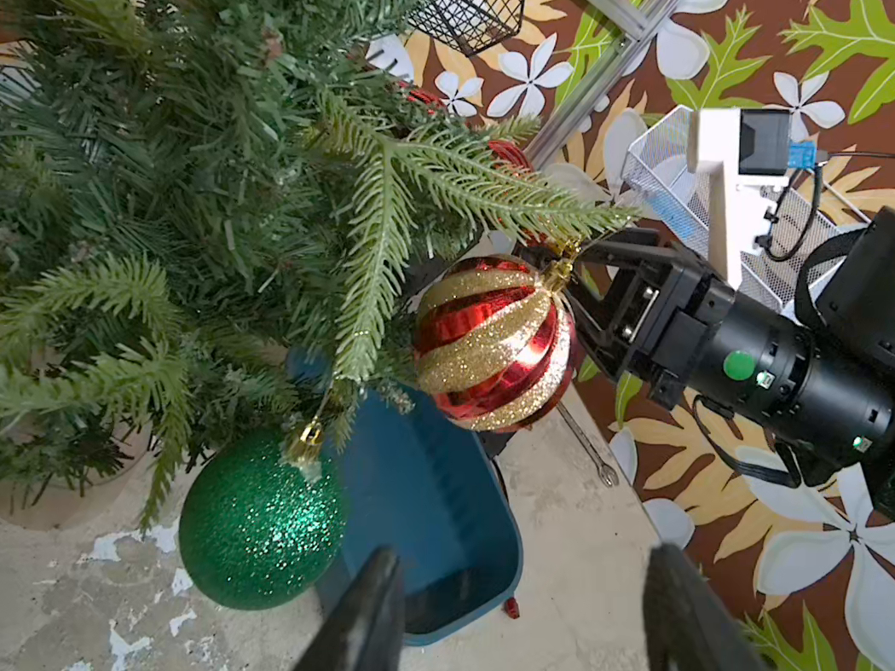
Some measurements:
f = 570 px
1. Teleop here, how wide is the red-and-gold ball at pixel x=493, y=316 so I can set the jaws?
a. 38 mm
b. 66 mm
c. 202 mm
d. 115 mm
b.
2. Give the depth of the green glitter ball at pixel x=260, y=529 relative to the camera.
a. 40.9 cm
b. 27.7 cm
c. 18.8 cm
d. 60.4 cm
c.
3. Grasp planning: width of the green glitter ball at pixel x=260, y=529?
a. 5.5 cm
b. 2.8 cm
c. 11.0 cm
a.
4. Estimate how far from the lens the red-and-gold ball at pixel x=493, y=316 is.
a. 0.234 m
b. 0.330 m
a.
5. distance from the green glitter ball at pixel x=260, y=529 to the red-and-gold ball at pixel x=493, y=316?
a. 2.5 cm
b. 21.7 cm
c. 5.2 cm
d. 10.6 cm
d.
